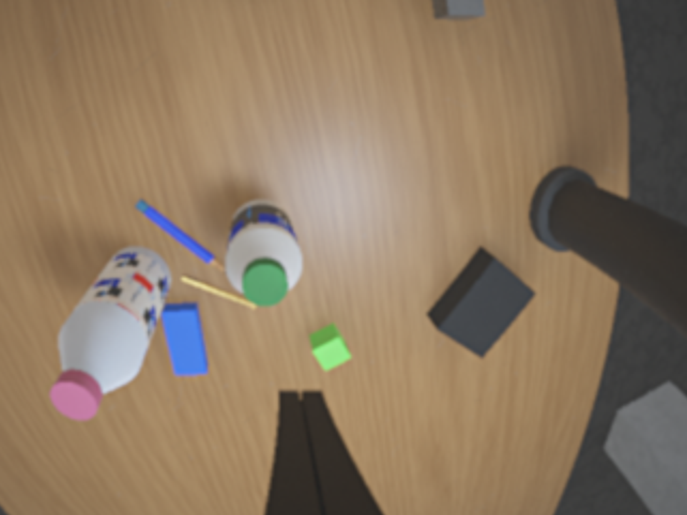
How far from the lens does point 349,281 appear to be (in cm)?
41.0

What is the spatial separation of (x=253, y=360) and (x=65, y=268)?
8.24 inches

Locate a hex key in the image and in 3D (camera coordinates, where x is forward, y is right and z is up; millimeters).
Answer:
(219, 291), at (383, -113, -32)

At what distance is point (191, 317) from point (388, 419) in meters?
0.267

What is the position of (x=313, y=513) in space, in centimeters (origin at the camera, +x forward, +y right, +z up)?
(6.5, -0.3, -4.4)

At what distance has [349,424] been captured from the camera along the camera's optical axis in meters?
0.483

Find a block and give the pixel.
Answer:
[185, 338]

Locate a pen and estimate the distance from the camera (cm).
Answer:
(178,233), 35.0 cm

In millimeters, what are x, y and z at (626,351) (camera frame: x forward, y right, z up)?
(1572, 1232, -401)

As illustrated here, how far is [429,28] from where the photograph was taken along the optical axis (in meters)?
0.335

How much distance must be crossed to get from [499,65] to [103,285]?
388 mm

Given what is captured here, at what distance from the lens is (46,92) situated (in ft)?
0.937

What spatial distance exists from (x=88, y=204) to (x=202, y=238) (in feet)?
0.357

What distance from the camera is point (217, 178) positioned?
348 millimetres

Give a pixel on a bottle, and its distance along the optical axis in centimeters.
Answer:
[262, 253], 27.9 centimeters

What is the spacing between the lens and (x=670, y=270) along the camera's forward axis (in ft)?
0.802

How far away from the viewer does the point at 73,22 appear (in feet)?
0.884

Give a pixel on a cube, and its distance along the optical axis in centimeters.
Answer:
(328, 347), 40.1 centimeters

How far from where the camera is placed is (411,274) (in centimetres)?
42.1
